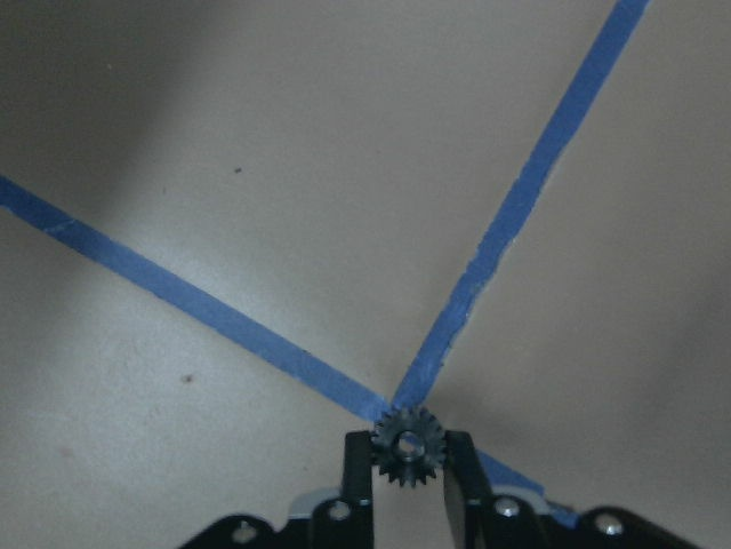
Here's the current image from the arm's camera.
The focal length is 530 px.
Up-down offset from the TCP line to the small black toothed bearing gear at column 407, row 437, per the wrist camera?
Relative to where the jaws point in the wrist view, the small black toothed bearing gear at column 407, row 437 is 12 millimetres up.
